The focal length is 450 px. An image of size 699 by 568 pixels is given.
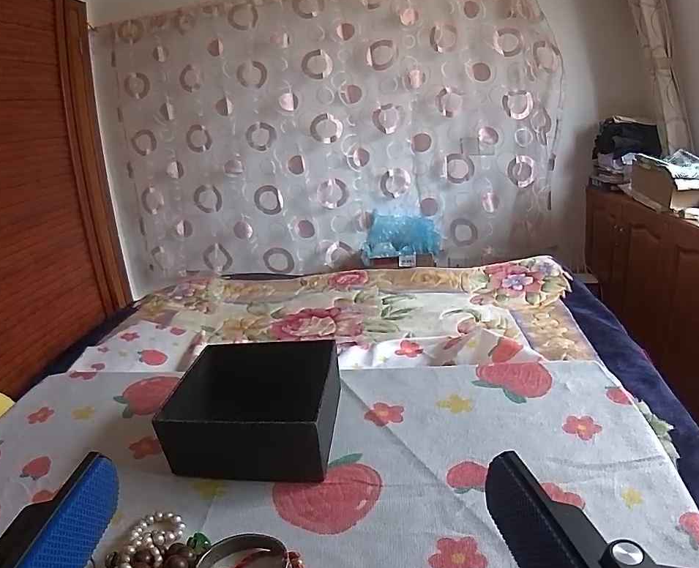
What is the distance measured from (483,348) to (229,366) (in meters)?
0.639

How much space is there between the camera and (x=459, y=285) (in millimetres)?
1429

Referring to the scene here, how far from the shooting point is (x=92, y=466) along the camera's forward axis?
0.293ft

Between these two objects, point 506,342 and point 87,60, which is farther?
point 87,60

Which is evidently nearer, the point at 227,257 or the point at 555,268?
the point at 555,268

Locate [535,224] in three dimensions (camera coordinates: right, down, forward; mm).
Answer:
(936, -314, 2127)

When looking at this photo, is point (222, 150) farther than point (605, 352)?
Yes

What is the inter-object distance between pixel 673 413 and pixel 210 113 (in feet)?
7.272

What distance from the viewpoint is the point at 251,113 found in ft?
6.826

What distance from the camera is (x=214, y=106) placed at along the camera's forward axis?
2.074 meters

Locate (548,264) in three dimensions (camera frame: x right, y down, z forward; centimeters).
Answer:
(66.8, -7.7, 141.2)

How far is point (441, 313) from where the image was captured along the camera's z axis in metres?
1.259

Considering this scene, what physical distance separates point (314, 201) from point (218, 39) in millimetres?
985

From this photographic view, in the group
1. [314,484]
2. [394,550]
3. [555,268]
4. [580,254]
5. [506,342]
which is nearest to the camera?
[394,550]

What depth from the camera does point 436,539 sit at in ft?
0.822

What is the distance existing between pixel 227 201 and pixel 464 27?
4.857 feet

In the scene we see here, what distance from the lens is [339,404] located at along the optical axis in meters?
0.406

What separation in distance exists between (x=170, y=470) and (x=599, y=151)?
7.562 ft

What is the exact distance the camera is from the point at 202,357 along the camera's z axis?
40.1cm

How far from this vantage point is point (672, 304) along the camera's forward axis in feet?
4.503

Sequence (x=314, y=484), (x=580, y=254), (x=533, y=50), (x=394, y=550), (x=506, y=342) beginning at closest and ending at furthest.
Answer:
(x=394, y=550) < (x=314, y=484) < (x=506, y=342) < (x=533, y=50) < (x=580, y=254)

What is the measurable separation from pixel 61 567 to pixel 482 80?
2.267m

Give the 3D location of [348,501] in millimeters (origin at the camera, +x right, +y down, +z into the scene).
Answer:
(1, 151, 290)
